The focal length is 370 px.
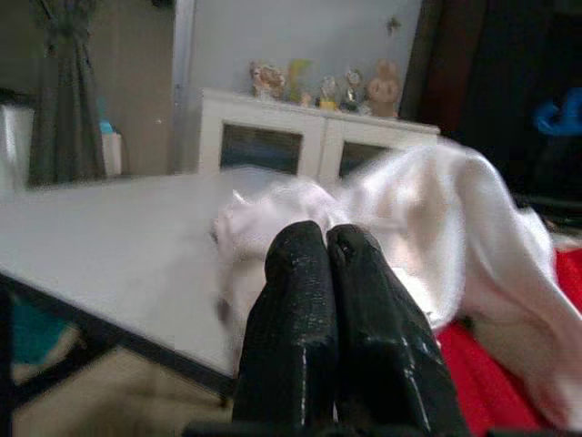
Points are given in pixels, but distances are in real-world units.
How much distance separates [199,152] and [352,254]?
105.9 cm

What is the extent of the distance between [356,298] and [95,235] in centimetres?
36.0

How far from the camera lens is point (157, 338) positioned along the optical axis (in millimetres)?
216

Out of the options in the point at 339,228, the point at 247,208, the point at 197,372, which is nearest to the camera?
the point at 339,228

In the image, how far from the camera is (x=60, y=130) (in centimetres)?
118.5

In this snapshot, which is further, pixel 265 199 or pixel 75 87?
pixel 75 87

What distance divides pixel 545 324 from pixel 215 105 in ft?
3.337

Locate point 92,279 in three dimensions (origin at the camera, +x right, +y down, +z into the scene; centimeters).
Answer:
(-15.0, 4.4, 27.1)

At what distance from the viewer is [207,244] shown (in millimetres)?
374

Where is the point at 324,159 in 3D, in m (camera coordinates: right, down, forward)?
(0.089, -0.186, 1.142)

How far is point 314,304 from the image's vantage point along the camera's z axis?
6.2cm

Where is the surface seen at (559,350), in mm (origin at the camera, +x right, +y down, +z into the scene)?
(113, 55, 156)

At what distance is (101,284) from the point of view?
0.267 meters

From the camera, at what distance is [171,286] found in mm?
278

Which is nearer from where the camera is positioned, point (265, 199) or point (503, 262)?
point (503, 262)

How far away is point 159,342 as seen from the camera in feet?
0.696

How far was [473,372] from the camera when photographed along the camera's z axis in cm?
16.7

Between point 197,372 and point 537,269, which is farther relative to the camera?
point 197,372

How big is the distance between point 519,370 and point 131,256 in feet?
0.961

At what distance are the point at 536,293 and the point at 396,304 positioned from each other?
0.386 ft

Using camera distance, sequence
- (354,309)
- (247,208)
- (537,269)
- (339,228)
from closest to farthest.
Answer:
(354,309), (339,228), (537,269), (247,208)

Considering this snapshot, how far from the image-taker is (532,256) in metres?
0.144

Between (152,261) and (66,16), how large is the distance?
1.190 m
